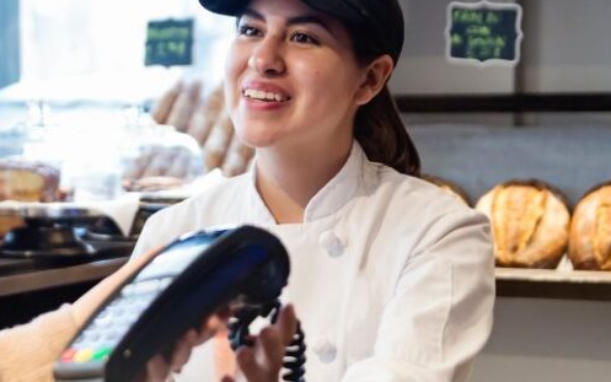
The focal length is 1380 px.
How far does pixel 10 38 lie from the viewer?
12.1ft

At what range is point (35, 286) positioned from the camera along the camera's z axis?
255 centimetres

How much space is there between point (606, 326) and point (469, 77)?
63 centimetres

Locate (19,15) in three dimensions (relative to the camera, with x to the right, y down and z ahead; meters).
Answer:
(-0.77, -0.48, 3.72)

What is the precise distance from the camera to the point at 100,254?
9.02 ft

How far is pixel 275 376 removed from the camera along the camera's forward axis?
1307 mm

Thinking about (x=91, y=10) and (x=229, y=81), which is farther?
(x=91, y=10)

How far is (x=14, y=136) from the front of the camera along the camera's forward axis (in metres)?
3.04

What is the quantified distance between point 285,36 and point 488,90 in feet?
4.54

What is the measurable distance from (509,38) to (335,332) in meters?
1.34

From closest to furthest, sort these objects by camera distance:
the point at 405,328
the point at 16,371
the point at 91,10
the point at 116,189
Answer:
the point at 16,371 → the point at 405,328 → the point at 116,189 → the point at 91,10

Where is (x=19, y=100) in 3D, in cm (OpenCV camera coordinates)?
(-74, -23, 352)

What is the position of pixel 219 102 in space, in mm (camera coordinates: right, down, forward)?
(-198, -204, 3184)

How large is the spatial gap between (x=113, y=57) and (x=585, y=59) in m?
1.18

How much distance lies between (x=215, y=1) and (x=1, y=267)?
33.3 inches

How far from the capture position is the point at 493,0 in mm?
3144

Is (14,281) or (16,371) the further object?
(14,281)

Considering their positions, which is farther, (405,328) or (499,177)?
(499,177)

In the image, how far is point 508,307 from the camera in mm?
3151

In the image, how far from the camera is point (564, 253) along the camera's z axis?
2761mm

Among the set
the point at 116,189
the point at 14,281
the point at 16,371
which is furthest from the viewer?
the point at 116,189

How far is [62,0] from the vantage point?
11.9 ft

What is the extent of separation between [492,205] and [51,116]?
1.03 meters
